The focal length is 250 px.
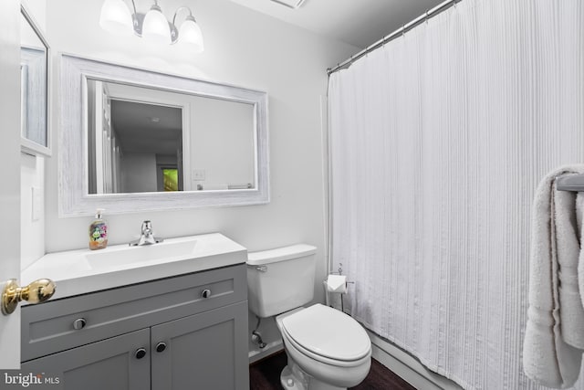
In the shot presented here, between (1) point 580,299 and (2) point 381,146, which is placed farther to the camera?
(2) point 381,146

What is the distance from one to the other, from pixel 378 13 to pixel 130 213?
6.62ft

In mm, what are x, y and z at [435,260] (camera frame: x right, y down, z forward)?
(749, 342, 1286)

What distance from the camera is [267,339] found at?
1.74m

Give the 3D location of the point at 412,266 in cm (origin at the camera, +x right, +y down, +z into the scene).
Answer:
(68, 40, 140)

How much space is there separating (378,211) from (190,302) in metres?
1.18

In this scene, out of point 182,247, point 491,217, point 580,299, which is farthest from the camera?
point 182,247

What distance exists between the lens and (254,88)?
167cm

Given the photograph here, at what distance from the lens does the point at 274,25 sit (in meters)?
1.75

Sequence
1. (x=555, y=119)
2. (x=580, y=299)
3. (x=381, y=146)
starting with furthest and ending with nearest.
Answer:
(x=381, y=146)
(x=555, y=119)
(x=580, y=299)

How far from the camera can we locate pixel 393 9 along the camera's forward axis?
1.67m

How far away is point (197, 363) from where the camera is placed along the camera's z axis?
1050 mm

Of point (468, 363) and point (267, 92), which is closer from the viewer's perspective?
point (468, 363)

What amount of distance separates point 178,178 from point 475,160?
1.53m

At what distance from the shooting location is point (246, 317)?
45.7 inches

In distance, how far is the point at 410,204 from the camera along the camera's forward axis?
140 centimetres

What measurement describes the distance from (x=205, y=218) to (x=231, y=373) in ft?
2.66

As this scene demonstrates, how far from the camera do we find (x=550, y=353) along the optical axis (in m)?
0.49

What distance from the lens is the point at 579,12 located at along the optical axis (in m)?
0.83

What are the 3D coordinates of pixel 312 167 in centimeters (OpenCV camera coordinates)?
(16, -22, 194)

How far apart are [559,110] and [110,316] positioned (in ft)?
5.82

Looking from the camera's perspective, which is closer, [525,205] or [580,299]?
[580,299]

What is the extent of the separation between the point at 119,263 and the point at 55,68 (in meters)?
0.96
